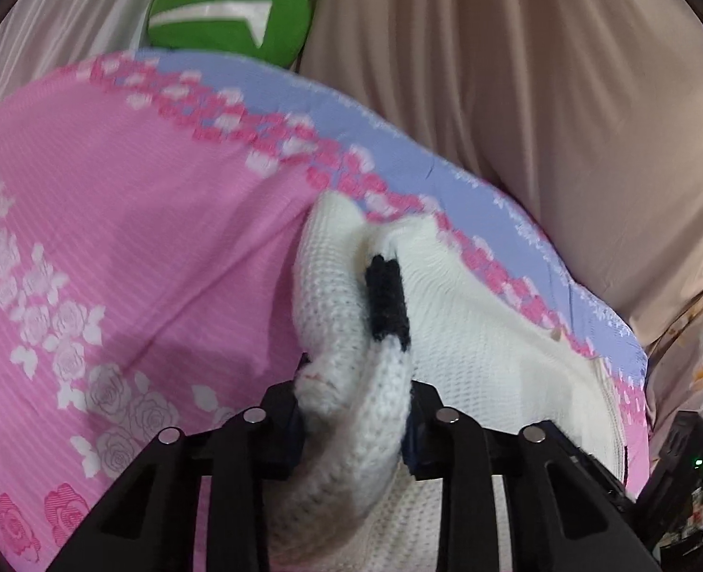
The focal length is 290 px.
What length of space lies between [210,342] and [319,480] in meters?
0.089

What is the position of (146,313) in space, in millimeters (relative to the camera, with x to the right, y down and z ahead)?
(-103, 14, 121)

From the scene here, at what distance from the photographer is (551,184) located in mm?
426

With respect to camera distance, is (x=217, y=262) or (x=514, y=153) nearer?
(x=217, y=262)

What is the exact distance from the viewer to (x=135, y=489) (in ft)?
0.145

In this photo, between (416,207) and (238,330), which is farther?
(416,207)

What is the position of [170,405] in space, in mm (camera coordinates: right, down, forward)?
(-81, 53, 104)

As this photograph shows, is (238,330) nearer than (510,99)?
Yes

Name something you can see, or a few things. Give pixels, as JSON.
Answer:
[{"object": "black knitted band", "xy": [387, 299]}]

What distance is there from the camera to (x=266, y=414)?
0.256 ft

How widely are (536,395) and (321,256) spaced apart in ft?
0.655

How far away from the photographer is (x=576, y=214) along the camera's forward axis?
0.440 m

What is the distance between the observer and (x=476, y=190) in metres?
0.394

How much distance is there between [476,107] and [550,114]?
0.445 ft

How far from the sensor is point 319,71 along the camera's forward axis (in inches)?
18.48

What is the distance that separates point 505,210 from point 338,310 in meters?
0.409

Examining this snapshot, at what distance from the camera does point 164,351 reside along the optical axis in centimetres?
11.6

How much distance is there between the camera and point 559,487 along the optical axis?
0.155ft
